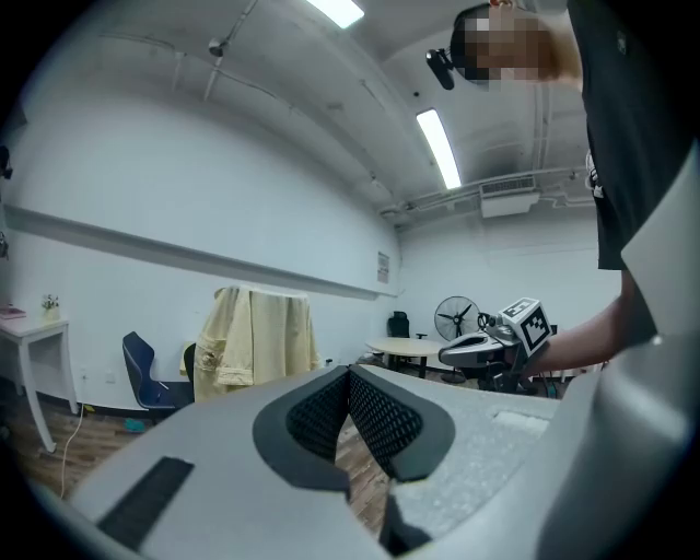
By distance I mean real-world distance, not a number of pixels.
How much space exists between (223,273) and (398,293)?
311.3 cm

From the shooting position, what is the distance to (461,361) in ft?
0.762

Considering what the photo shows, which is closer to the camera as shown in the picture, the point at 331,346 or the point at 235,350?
the point at 235,350

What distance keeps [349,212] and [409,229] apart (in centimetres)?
174.8

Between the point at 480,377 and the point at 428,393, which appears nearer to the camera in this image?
the point at 428,393

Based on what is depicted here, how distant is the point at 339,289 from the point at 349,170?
1.768m

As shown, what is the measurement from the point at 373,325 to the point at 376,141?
2899mm

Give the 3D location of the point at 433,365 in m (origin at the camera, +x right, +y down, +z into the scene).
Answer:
(1.621, 1.628, 2.783)

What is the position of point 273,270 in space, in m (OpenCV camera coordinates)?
(-0.796, -0.112, 1.663)

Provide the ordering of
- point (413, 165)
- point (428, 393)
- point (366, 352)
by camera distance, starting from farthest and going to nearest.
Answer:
point (366, 352) > point (413, 165) > point (428, 393)

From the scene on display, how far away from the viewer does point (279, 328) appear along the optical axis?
19.45 inches

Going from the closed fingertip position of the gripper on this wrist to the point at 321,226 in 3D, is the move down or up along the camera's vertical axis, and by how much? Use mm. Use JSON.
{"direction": "up", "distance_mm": 741}

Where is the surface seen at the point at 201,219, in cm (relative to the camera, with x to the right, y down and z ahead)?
(-122.5, -51.7, 106.1)

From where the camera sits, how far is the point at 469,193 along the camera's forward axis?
7.446ft

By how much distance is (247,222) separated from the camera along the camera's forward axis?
136.3 centimetres

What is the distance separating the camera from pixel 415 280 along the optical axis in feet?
10.765

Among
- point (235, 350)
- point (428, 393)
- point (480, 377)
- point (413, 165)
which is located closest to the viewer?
point (428, 393)

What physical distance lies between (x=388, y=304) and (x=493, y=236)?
239.7 cm

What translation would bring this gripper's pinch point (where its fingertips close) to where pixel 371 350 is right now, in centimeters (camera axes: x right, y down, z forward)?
(38.2, 117.1, 267.2)

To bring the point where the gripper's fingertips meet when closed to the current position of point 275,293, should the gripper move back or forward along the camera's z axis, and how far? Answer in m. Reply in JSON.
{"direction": "forward", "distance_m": 0.389}

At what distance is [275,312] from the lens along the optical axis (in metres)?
0.490

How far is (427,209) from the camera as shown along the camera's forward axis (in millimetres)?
2836

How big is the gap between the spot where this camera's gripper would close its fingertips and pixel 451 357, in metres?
0.223

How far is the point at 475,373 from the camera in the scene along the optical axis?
9.30 inches

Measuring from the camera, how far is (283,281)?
1745 millimetres

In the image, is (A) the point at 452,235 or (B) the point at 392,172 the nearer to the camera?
(B) the point at 392,172

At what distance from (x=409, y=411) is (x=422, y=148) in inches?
108.96
